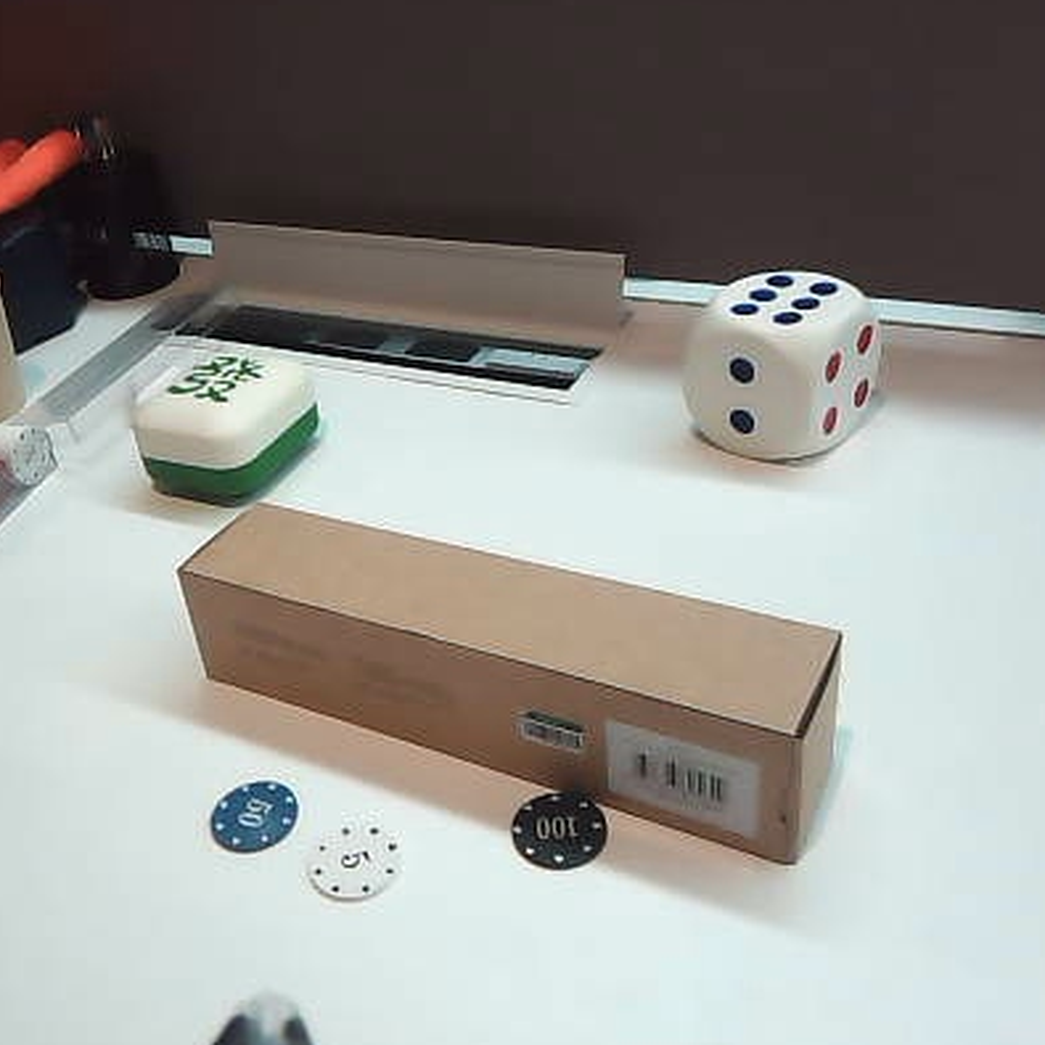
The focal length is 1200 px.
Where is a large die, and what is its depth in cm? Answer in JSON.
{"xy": [781, 369], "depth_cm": 64.3}
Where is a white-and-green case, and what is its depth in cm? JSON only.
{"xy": [226, 427], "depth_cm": 70.3}
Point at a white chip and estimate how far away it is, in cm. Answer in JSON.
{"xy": [353, 861], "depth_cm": 49.5}
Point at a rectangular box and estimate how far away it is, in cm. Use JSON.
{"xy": [509, 668], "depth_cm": 48.5}
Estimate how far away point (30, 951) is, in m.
0.485
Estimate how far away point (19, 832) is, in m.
0.538
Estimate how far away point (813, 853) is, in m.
0.465
